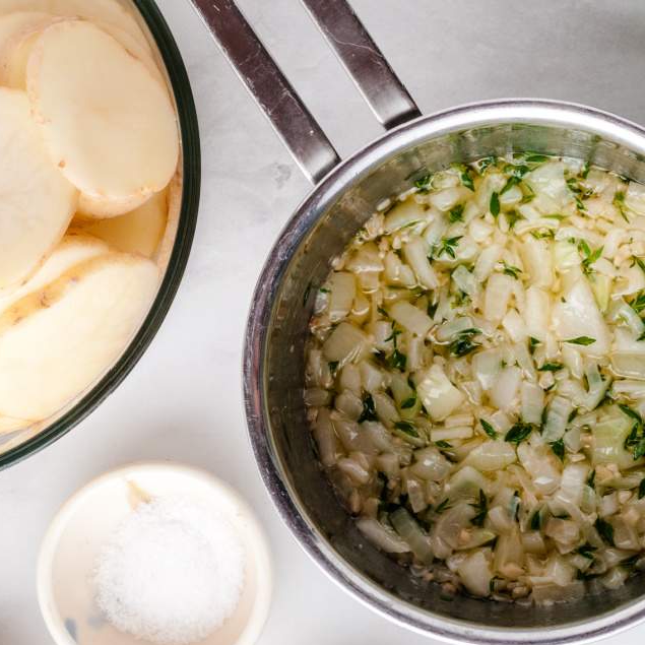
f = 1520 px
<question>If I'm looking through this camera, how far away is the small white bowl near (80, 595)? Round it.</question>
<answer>Roughly 55 cm.</answer>
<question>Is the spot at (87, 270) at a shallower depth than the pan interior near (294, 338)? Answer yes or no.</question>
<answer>Yes.</answer>
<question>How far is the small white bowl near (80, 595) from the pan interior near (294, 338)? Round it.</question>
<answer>Roughly 13 cm.</answer>
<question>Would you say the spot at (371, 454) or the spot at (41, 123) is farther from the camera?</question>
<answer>The spot at (371, 454).</answer>
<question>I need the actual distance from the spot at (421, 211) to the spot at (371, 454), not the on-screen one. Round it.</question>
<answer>Roughly 8 cm.</answer>
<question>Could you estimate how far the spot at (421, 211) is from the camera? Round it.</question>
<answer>Roughly 50 cm.</answer>
